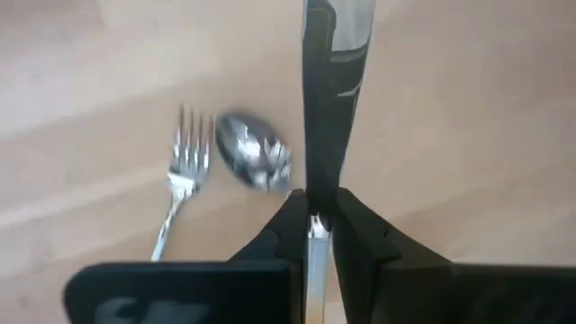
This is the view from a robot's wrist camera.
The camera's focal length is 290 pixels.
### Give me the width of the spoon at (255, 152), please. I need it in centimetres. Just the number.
4.8

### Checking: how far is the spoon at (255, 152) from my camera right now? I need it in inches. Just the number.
7.4

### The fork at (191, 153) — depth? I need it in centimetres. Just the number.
20.2

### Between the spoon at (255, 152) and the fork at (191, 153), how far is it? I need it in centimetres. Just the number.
4.8

